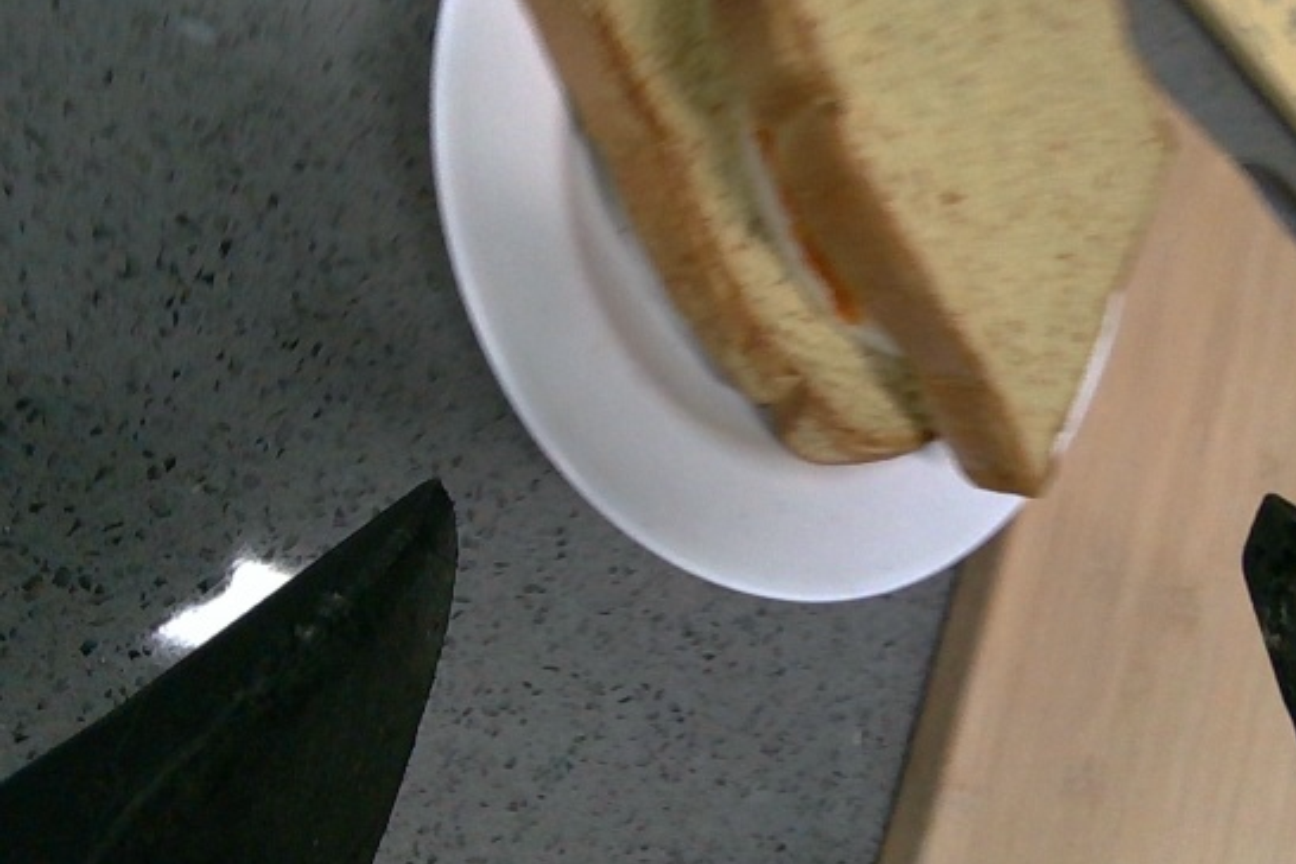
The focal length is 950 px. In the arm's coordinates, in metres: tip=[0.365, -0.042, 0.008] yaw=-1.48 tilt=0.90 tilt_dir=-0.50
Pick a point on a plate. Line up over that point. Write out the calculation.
Plate: pixel (511, 255)
Spot straight below the gripper: (472, 534)
Gap right in the image: about -0.009 m, after correcting for the viewing angle (in raw pixels, the point is right of the landing spot)
Gap up in the image: about 0.049 m
Image right, in the arm's axes = (cos(yaw), sin(yaw)) = (cos(-1.48), sin(-1.48)) = (0.091, -0.996)
Image up, in the arm's axes = (-sin(yaw), cos(yaw)) = (0.996, 0.091)
Move = gap right * image right + gap up * image up = -0.009 * (0.091, -0.996) + 0.049 * (0.996, 0.091) = (0.048, 0.013) m
Goal = tip + move = (0.365, -0.042) + (0.048, 0.013) = (0.413, -0.029) m
Distance to move = sqrt(0.048^2 + 0.013^2) = 0.050 m
Lined up to begin with (within 0.02 m)? 0.050 >= 0.02, so no
